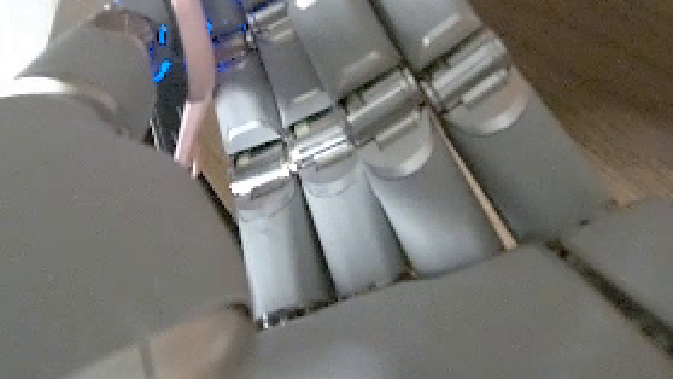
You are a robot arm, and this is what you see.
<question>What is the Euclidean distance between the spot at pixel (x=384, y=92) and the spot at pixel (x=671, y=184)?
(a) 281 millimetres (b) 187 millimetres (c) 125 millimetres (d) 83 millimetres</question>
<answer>c</answer>
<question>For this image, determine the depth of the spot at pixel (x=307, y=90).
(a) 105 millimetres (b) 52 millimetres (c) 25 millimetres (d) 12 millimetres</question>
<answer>a</answer>
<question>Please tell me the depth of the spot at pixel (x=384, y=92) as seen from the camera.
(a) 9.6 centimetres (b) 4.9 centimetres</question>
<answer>a</answer>
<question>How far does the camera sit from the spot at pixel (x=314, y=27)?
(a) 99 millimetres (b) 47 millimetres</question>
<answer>a</answer>
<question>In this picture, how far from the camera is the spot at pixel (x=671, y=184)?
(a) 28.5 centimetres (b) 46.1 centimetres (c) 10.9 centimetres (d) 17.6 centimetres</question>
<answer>d</answer>
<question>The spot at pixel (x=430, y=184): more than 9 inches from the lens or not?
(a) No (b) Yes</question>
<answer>a</answer>
